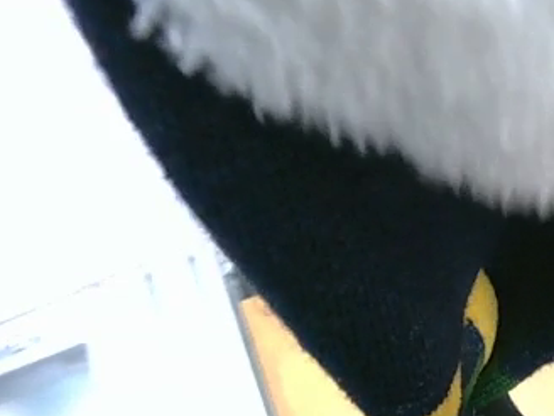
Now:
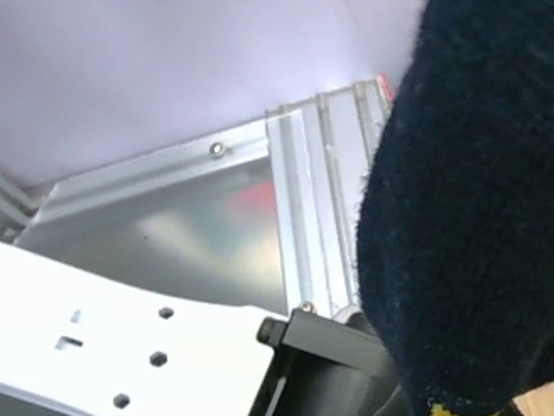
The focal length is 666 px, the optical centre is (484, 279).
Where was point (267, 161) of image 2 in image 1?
[82, 347]
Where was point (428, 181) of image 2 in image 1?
moved
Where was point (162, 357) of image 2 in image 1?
out of view
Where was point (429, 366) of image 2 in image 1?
on the gripper
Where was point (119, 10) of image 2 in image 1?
out of view
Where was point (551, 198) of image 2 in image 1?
moved
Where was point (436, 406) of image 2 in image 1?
on the gripper
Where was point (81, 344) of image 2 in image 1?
out of view
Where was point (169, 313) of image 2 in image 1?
out of view
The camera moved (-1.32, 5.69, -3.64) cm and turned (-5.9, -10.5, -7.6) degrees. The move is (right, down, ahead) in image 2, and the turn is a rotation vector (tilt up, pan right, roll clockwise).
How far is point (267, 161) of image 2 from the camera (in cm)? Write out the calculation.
In image 1: (82, 347)
Lens distortion: small
Without the rotation = (82, 347) rotated by (5.9, 10.5, 7.6) degrees = (233, 234)
Disparity in y = 234 - 161 = 73 px
Pixels from centre = 234 - 279 = -45 px
Depth = (focal length * move down - pixels from centre * move ahead) / disparity = (666 * 5.69 - (-45) * (-3.64)) / 73 = (3789.54 - 163.8) / 73 = 3625.74 / 73 = 49.7 cm
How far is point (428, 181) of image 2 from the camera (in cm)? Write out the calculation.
In image 1: it moved, so can't triangulate
Depth by eye ≈ 6.5 cm
